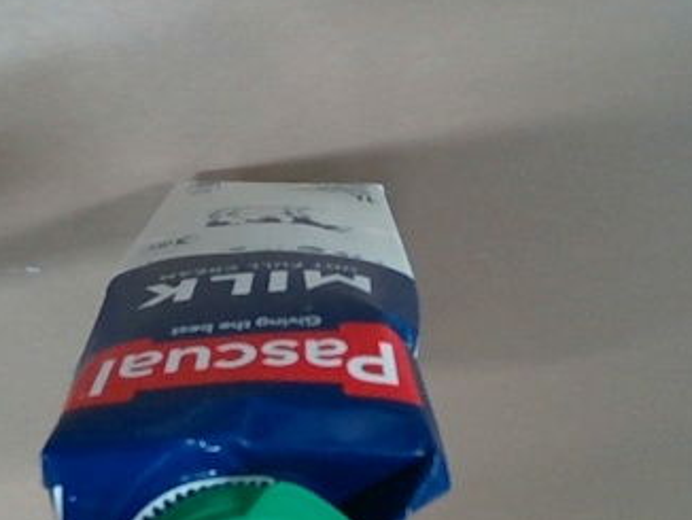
What's the camera depth reading for the carton at column 255, row 436, in millimetres? A rough figure will do.
Answer:
115mm
I'm wondering how far the carton at column 255, row 436 is from the surface at column 170, row 336. Give it in millimetres. A rough figure will do.
Answer:
34mm
110mm — is the surface at column 315, row 192 closer than that to the camera?
Answer:
no
Compare the surface at column 158, row 132 with the surface at column 170, row 336: which one is closer to the camera?
Answer:
the surface at column 170, row 336
I'd like to know the distance between the surface at column 616, row 344 and the surface at column 158, row 132. Give it in millimetres. A rough figure will do.
Answer:
198mm
distance camera the surface at column 616, row 344
Give it in millimetres. A rough figure will do.
Answer:
334mm
Find the distance between the surface at column 293, row 170 and the camera. Give it in millimetres. A rough figure will do.
Answer:
306mm
Assess if the surface at column 100, row 62 is at a larger distance from the camera than the surface at column 361, row 359.
Answer:
yes
